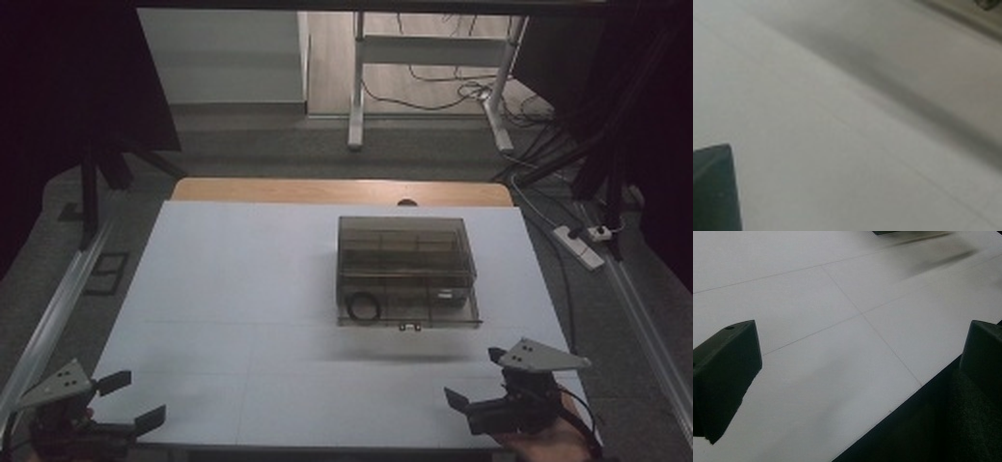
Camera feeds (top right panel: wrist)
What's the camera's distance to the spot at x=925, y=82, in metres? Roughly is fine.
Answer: 0.26
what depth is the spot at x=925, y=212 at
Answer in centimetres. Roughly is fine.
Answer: 22
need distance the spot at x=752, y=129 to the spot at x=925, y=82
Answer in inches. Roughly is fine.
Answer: 4
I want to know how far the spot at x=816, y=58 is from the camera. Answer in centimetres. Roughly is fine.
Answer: 29
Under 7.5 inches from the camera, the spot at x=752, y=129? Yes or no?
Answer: no
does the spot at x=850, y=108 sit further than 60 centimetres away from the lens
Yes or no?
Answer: no
